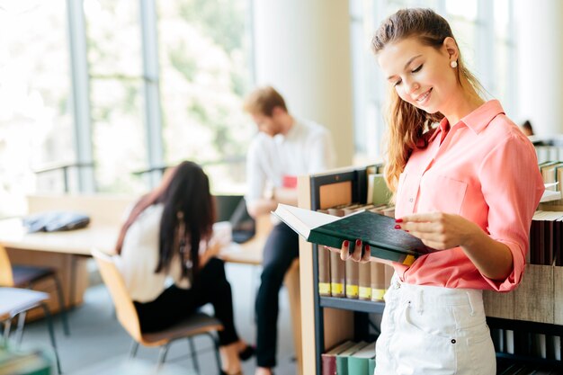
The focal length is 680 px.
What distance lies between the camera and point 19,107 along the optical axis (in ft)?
18.6

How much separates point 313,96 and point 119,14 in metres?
2.06

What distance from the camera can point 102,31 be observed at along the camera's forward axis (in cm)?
621

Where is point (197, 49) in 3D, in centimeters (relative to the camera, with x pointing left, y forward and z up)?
(88, 712, 145)

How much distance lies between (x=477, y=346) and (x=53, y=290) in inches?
168

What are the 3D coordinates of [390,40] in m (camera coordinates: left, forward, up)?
(-0.24, 1.52, 0.33)

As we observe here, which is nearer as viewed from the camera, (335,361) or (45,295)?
(335,361)

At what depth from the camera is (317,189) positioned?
2203mm

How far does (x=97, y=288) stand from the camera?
5785 mm

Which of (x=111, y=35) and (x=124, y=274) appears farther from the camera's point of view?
(x=111, y=35)

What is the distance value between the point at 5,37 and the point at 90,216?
180 centimetres

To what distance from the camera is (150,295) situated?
10.4ft

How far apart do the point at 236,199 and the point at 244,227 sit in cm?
29

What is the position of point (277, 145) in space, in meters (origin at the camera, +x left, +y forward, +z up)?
(0.02, 3.94, 0.24)

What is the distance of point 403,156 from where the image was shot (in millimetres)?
1717

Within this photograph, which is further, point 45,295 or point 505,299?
point 45,295

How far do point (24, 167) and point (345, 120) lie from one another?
109 inches

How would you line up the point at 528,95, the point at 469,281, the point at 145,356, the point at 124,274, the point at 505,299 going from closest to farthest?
1. the point at 469,281
2. the point at 505,299
3. the point at 124,274
4. the point at 145,356
5. the point at 528,95

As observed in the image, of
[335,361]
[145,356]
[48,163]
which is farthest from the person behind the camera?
[48,163]

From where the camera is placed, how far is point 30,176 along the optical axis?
18.8 ft

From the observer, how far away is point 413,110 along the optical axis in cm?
172

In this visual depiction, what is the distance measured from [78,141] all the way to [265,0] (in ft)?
6.88

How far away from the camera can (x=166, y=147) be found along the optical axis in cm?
689
